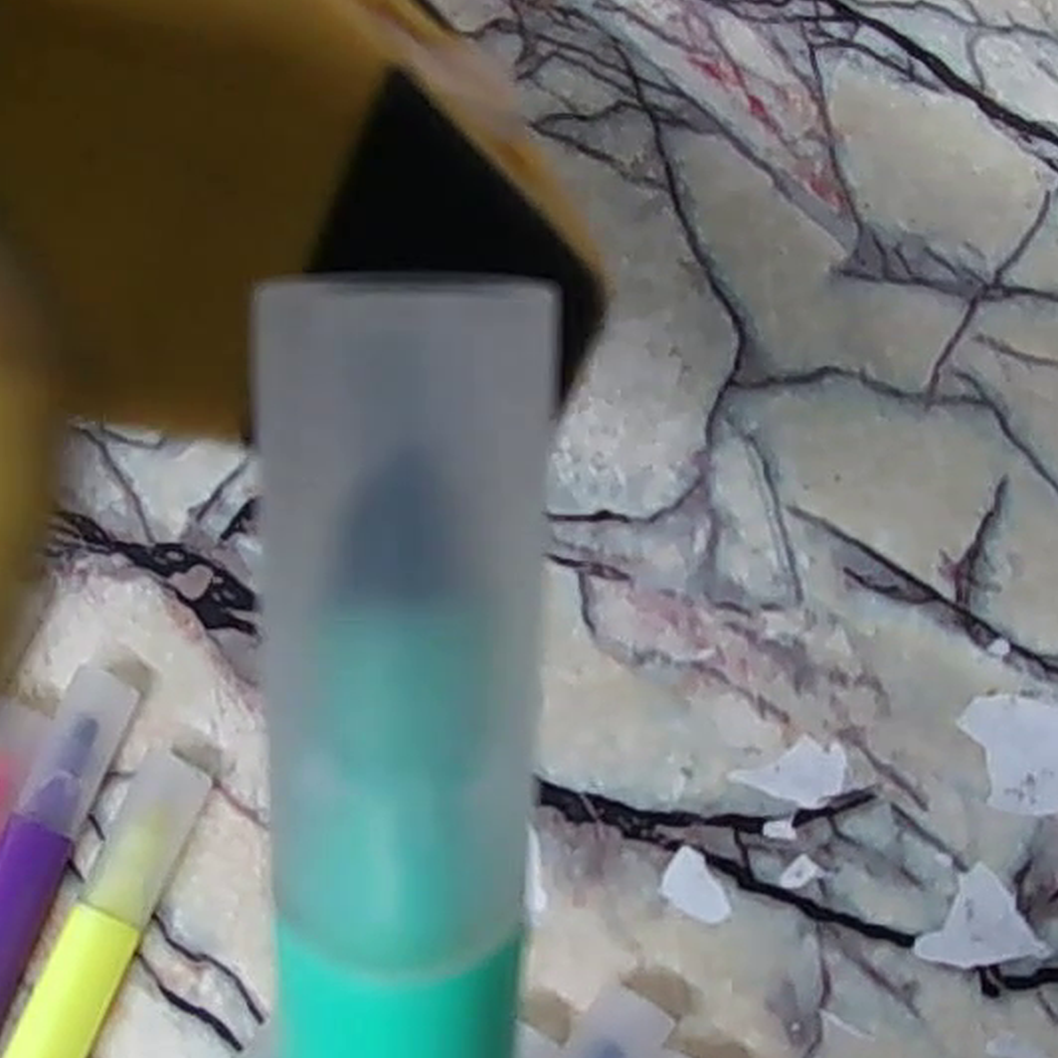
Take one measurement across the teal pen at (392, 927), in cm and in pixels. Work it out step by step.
True span ≈ 1.3 cm
Edges: (279, 927), (524, 927)
Span in the image = 524 - 279 = 245 px
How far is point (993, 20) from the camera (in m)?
0.320
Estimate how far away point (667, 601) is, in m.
0.269
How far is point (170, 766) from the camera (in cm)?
27.3
